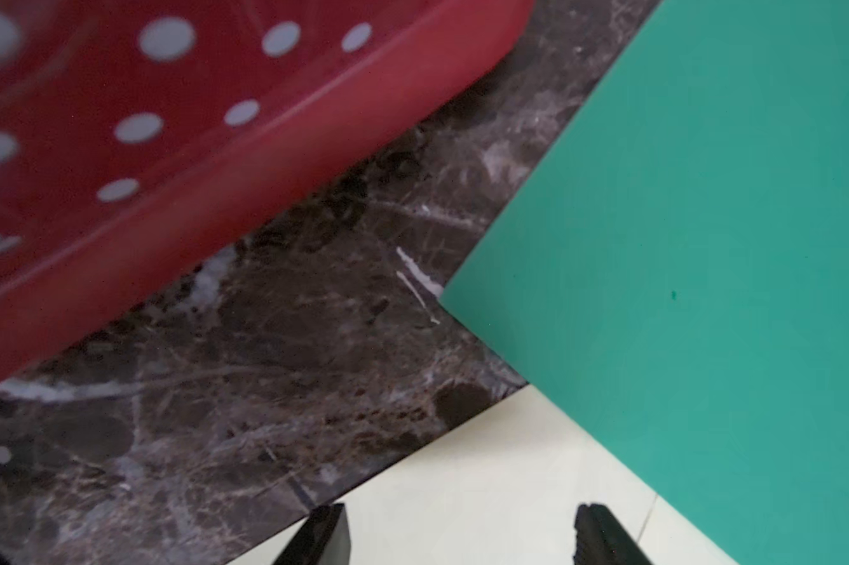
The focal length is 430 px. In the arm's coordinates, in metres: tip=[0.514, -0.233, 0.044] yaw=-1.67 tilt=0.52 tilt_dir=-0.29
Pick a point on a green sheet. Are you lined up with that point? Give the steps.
Green sheet: pixel (771, 274)
Going straight down, the gripper lands at: (449, 475)
Gap right in the picture ≈ 0.100 m
Gap up in the picture ≈ 0.054 m
Picture right, in the arm's axes = (cos(yaw), sin(yaw)) = (cos(-1.67), sin(-1.67)) = (-0.099, -0.995)
Picture up, in the arm's axes = (-sin(yaw), cos(yaw)) = (0.995, -0.099)
Move = gap right × picture right + gap up × picture up = 0.100 × (-0.099, -0.995) + 0.054 × (0.995, -0.099) = (0.044, -0.105) m
New position = tip + move = (0.514, -0.233) + (0.044, -0.105) = (0.558, -0.338) m
Distance to move = √(0.044² + (-0.105)²) = 0.114 m
Lined up (within 0.02 m)? 0.114 ≥ 0.02, so no
